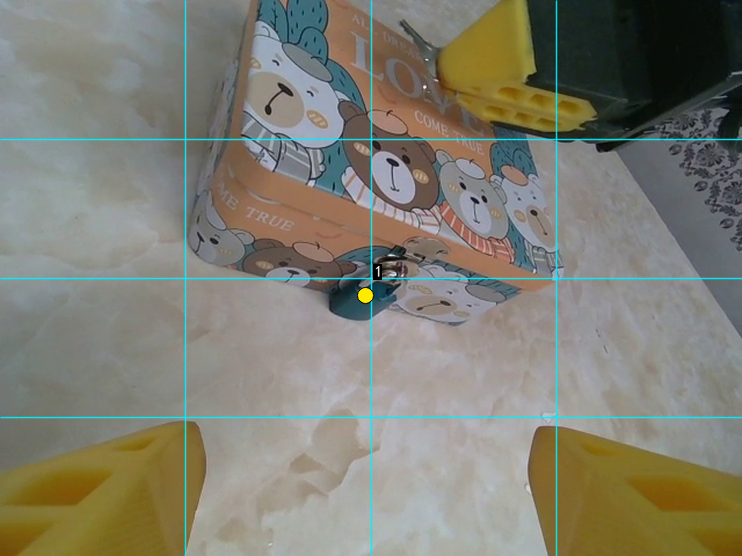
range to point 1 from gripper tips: 13cm.
